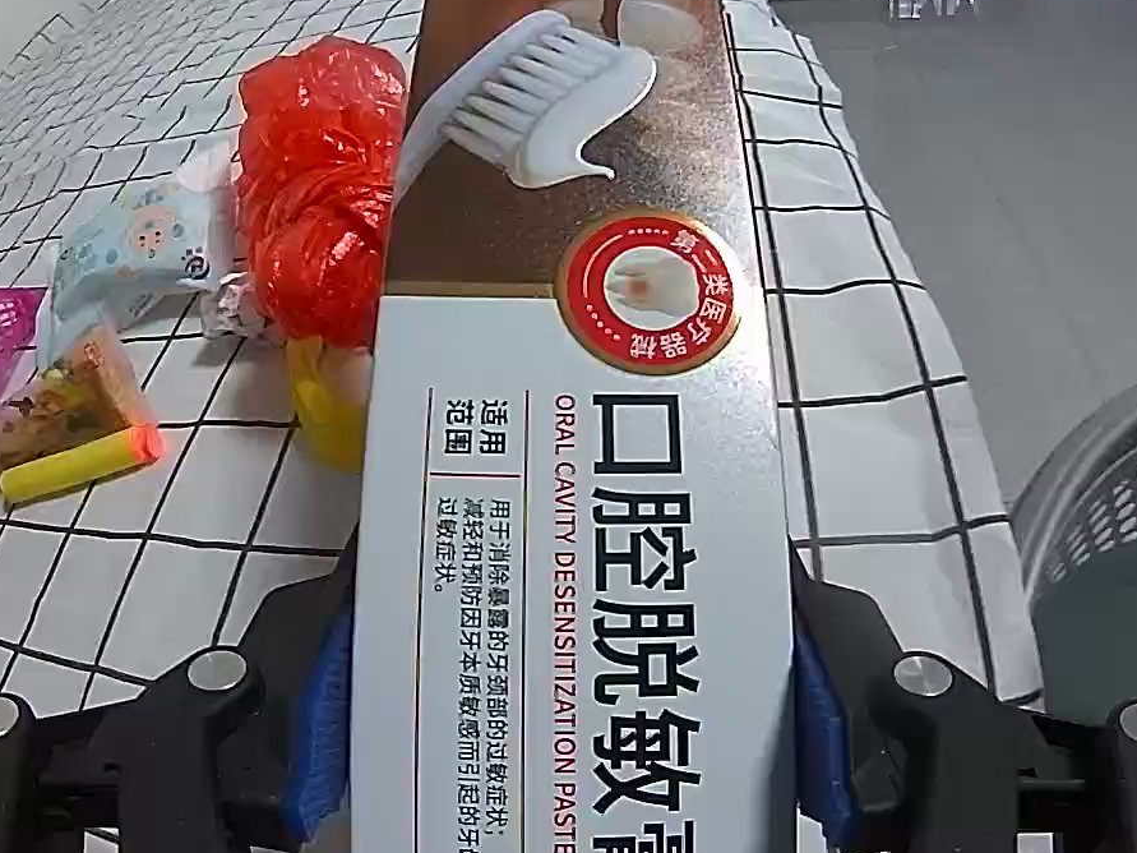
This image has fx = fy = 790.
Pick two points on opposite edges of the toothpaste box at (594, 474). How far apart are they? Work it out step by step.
Actual size: about 5.1 cm
Edges: (365, 474), (780, 474)
Size in pixels = 780 - 365 = 415 px
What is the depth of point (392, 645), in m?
0.084
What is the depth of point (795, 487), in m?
0.194
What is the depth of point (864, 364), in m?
0.219
